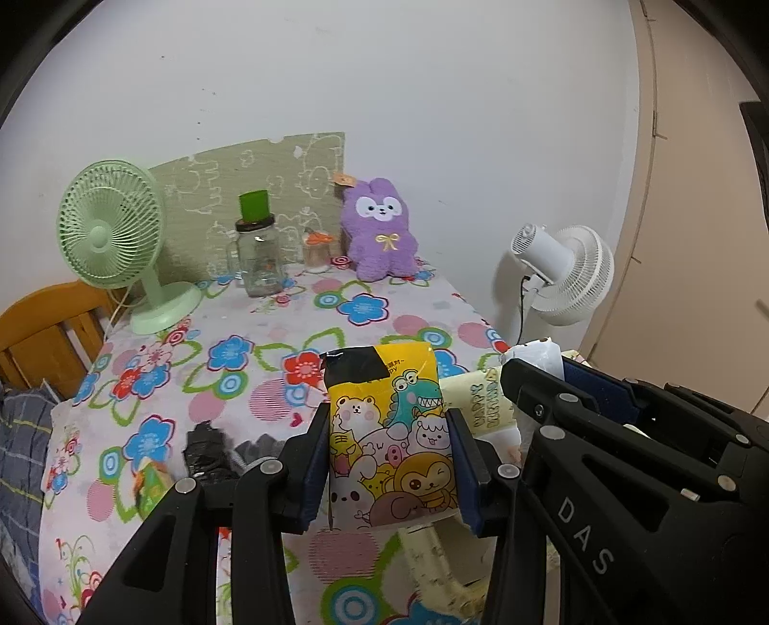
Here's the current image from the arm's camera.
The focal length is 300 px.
(1) If a point cloud filter discards everything nearer than a cutoff distance, which of the yellow cartoon-printed soft pack or the purple plush bunny could survive while the other is cut?
Solution: The purple plush bunny
(2) Which statement about distance from the camera is true: the yellow cartoon-printed soft pack is nearer or the purple plush bunny is nearer?
Solution: The yellow cartoon-printed soft pack is nearer
